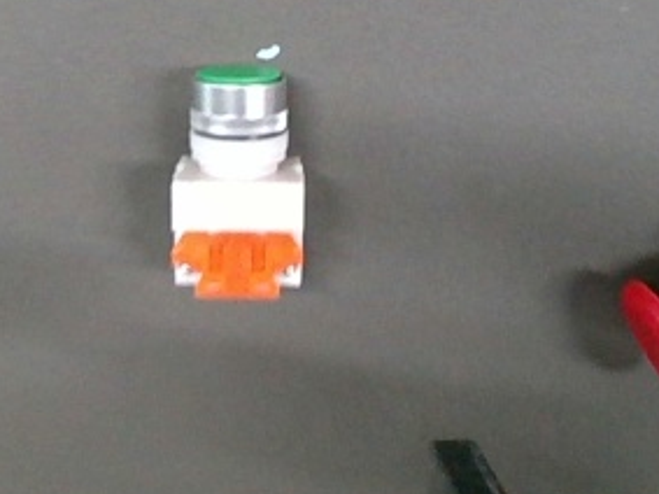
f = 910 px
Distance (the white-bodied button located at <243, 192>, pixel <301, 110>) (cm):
3.6
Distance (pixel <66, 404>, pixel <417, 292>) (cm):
12.1
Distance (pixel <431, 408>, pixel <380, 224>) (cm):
6.6
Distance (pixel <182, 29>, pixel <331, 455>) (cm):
14.9
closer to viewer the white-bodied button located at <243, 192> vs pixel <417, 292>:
white-bodied button located at <243, 192>
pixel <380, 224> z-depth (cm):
28.5
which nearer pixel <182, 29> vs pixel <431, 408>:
pixel <182, 29>
